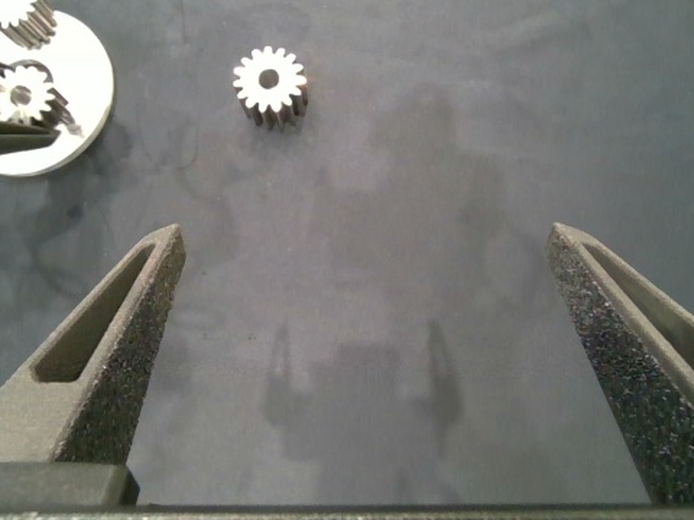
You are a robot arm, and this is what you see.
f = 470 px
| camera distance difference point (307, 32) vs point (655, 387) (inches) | 10.9 |
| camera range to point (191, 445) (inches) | 12.4 |
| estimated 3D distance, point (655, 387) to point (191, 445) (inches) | 11.8 |
